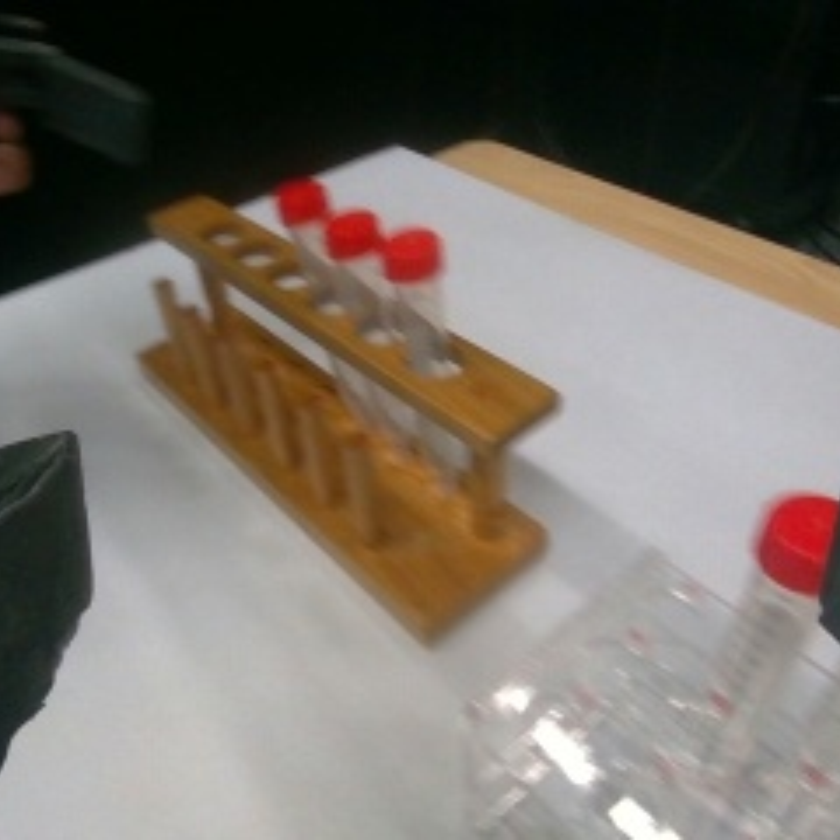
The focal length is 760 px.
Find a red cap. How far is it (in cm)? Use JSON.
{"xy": [803, 516], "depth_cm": 15.9}
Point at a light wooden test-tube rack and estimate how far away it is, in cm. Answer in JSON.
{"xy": [425, 533], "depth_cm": 30.9}
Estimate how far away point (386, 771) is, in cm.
25.3
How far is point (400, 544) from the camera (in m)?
0.31
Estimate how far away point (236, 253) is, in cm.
35.9
